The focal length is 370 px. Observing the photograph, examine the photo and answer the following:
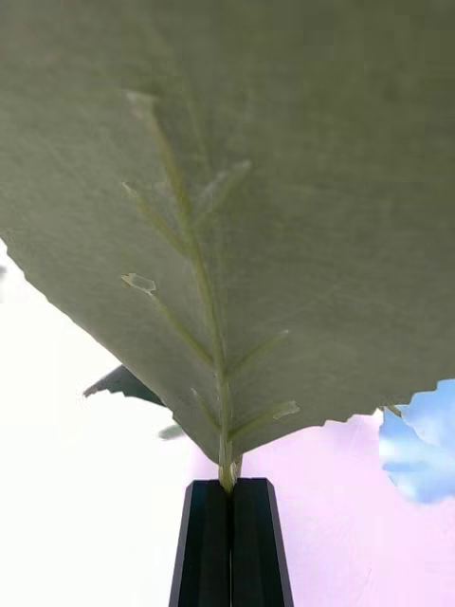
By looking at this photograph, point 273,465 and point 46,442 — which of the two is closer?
point 273,465

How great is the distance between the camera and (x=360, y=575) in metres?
0.175

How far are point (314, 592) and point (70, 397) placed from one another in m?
0.234

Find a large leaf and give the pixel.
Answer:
(236, 218)

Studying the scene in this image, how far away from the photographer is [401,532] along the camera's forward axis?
174 mm

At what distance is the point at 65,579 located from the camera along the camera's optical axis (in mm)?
252

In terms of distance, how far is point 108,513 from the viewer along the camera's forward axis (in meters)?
0.256

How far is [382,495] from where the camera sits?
18.3 cm

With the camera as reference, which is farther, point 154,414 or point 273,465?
point 154,414

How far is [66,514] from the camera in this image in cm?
27.4

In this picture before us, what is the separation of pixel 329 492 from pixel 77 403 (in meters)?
0.217

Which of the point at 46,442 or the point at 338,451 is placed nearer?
the point at 338,451

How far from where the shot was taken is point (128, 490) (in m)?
0.256

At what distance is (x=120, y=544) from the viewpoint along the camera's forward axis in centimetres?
24.2

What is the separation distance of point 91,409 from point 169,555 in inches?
5.07

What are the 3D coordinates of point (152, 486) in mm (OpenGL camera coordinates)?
(-47, -122, -249)

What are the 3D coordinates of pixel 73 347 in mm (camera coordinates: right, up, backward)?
(-139, -40, -348)

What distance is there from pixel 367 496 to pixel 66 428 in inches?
9.37
